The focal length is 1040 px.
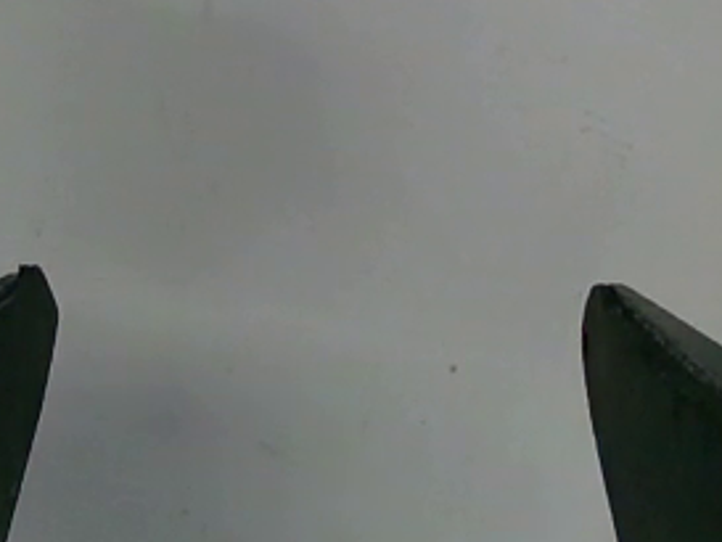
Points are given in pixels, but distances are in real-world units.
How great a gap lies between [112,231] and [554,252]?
6.87 inches

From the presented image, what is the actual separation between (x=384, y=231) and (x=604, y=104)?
11.2 centimetres

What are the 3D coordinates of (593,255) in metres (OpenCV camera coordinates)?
(0.094, -0.007, 0.418)

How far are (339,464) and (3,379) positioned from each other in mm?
248

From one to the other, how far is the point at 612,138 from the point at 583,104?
2.0 cm

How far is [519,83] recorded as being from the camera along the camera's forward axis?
39.6 centimetres

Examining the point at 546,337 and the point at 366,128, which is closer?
the point at 366,128

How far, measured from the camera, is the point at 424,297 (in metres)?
0.38

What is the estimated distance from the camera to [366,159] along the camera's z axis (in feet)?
1.21

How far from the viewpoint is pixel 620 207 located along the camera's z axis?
0.42 m

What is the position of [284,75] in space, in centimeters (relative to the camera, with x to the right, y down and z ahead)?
(-2.6, -6.7, 35.1)

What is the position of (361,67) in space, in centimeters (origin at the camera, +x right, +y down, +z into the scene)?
(0.0, -7.3, 36.5)

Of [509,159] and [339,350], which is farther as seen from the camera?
[509,159]

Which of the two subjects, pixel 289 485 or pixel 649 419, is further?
pixel 289 485

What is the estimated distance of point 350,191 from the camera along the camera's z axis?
1.202 ft

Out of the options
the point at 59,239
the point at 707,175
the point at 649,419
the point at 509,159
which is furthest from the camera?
the point at 707,175

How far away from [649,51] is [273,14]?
0.17 m

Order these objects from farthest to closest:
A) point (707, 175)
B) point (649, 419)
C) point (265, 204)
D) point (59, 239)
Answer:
1. point (707, 175)
2. point (265, 204)
3. point (59, 239)
4. point (649, 419)

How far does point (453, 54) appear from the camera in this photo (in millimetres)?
382

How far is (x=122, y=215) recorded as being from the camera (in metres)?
0.33

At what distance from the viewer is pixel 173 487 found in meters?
0.34

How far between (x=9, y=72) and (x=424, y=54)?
14.8 centimetres

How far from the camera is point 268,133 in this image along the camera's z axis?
35.0 cm
